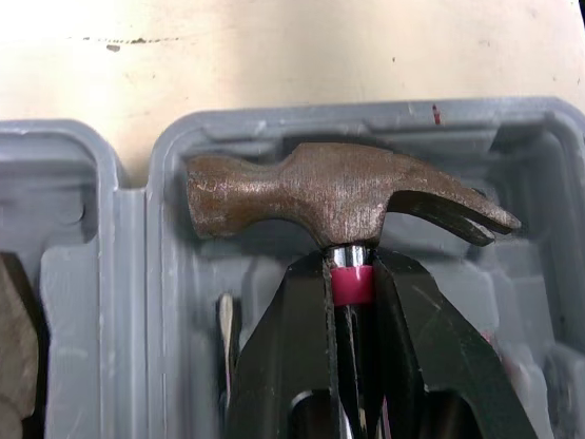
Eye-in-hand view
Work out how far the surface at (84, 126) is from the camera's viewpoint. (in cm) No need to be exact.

11 cm

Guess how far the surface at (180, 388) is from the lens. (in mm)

106 mm

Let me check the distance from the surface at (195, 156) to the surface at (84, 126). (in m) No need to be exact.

0.03 m

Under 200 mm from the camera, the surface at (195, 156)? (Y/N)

Y

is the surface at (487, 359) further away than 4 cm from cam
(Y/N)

Y

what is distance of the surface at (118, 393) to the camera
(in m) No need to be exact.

0.10 m

